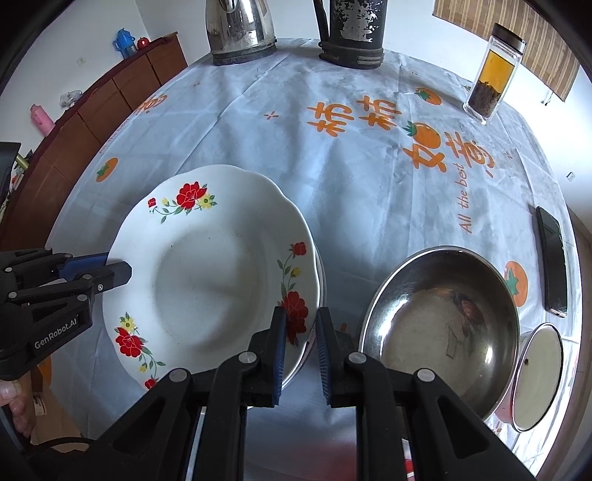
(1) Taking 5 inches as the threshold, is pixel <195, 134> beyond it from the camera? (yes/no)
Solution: Yes.
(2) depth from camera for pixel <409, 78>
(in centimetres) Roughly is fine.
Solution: 32
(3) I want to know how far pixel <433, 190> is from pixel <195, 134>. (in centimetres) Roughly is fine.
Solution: 31
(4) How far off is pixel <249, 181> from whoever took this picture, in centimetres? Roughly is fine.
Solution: 15
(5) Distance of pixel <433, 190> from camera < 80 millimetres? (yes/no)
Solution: No.
